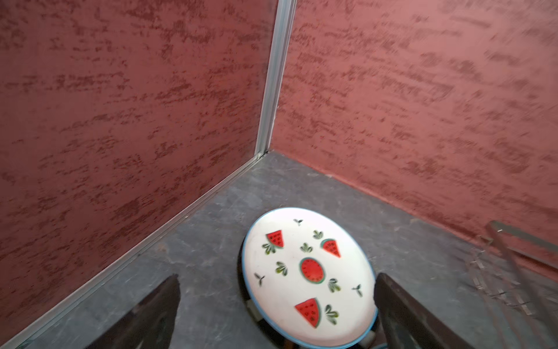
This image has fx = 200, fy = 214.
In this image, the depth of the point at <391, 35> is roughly 16.2 inches.
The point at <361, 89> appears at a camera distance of 18.8 inches.
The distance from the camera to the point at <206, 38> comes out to 12.4 inches.
